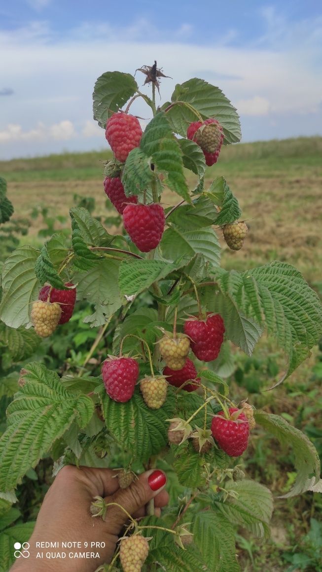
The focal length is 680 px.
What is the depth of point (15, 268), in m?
0.44
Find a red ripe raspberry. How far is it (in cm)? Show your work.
Pixel: (123, 134)
Edges: (122, 162), (124, 112)
Span in pixels = sqrt((124 - 122)^2 + (162 - 112)^2) = 50 px
Actual span ≈ 2.8 cm
Depth = focal length * actual span / span in pixels = 680 * 2.8 / 50 = 38.1 cm
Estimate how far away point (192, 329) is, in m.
0.39
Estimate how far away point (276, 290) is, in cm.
37.2
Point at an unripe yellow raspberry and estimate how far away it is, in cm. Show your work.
Pixel: (175, 350)
Edges: (175, 371), (176, 335)
Span in pixels = sqrt((176 - 175)^2 + (371 - 335)^2) = 36 px
Actual span ≈ 2.0 cm
Depth = focal length * actual span / span in pixels = 680 * 2.0 / 36 = 37.8 cm
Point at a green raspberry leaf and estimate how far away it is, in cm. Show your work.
Pixel: (165, 154)
Edges: (152, 120), (188, 202)
Span in pixels = sqrt((188 - 152)^2 + (202 - 120)^2) = 90 px
Actual span ≈ 4.7 cm
Depth = focal length * actual span / span in pixels = 680 * 4.7 / 90 = 35.5 cm
